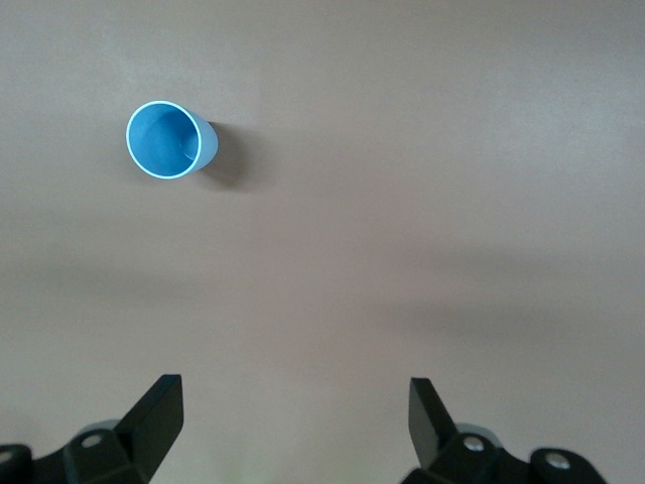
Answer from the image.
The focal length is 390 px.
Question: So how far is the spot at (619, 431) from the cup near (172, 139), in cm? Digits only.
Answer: 74.8

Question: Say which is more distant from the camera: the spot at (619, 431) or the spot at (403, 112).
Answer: spot at (619, 431)

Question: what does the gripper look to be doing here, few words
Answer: Possibly approaching a cup, jaws open

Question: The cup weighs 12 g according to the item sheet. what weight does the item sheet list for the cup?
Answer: The item sheet lists the cup at 12 g.

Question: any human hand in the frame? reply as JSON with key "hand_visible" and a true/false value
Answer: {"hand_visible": false}

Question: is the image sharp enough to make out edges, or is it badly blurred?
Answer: It's sharp enough, with object edges clearly visible.

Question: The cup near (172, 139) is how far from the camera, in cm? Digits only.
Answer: 48.3

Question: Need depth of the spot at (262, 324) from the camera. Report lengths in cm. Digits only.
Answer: 55.1

